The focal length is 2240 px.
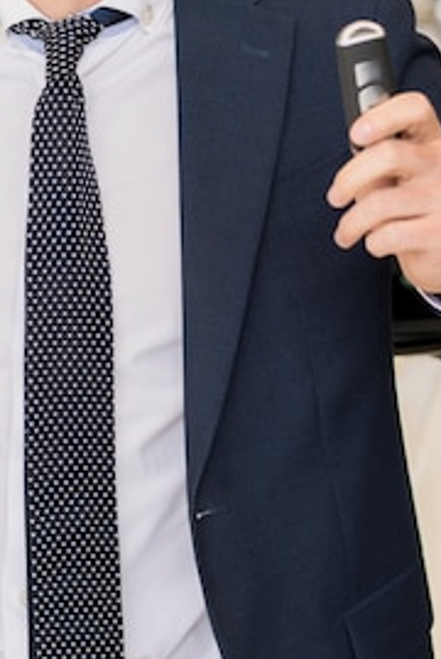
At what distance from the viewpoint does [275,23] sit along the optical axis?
1.74m

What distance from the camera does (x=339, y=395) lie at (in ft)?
5.45

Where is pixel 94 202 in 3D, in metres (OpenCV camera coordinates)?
(-0.10, -0.10, 1.70)

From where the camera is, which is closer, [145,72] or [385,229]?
[385,229]

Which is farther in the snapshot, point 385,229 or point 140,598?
point 140,598

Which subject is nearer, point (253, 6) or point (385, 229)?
point (385, 229)

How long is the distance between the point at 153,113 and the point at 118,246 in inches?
4.6

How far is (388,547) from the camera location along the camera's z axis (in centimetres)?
171

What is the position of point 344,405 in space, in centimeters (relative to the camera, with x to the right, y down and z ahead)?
(9, 6, 167)

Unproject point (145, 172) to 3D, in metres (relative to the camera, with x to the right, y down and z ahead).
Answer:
(-0.06, -0.12, 1.73)

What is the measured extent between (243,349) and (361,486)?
136 mm

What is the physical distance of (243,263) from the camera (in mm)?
1626

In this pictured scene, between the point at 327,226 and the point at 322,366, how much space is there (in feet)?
0.37

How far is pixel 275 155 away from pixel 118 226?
0.45 feet

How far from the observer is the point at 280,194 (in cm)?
169

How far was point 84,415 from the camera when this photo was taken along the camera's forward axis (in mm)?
1657

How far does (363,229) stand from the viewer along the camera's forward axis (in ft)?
4.62

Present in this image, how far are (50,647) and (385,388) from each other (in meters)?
0.32

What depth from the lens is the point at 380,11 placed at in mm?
1728

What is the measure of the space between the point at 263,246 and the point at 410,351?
1.62ft

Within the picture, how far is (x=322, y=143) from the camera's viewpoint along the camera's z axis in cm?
171
